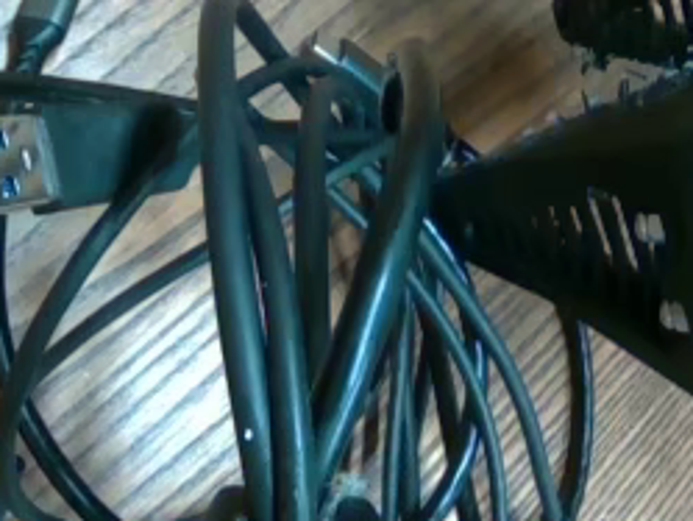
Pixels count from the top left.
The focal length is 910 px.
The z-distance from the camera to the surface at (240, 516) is 0.086 meters.
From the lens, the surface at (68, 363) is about 0.189 meters away.
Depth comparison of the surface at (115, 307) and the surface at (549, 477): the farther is the surface at (549, 477).
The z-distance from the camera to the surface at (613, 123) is 0.154 meters.
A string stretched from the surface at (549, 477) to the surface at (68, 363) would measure 0.121 meters.
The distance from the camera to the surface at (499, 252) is 0.191 meters.
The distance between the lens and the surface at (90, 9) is 0.198 meters.
